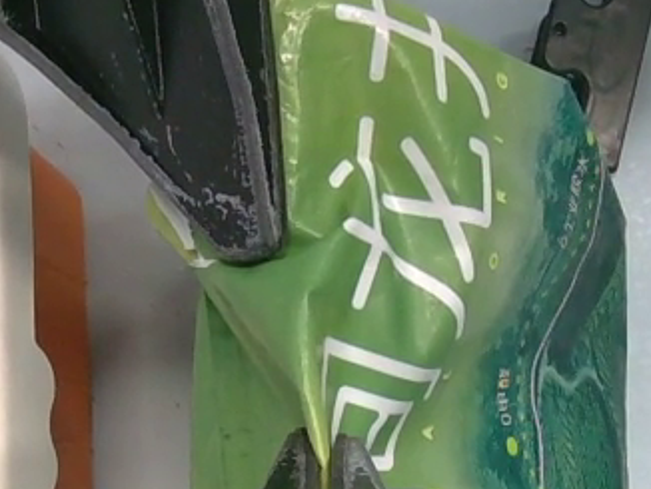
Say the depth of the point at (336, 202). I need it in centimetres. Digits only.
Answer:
15.2
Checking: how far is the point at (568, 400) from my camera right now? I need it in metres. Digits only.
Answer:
0.222
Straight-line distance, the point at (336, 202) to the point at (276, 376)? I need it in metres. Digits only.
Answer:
0.035
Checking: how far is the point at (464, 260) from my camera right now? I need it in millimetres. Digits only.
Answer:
169
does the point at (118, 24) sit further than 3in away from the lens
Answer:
yes
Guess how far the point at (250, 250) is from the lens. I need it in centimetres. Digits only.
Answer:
14.9
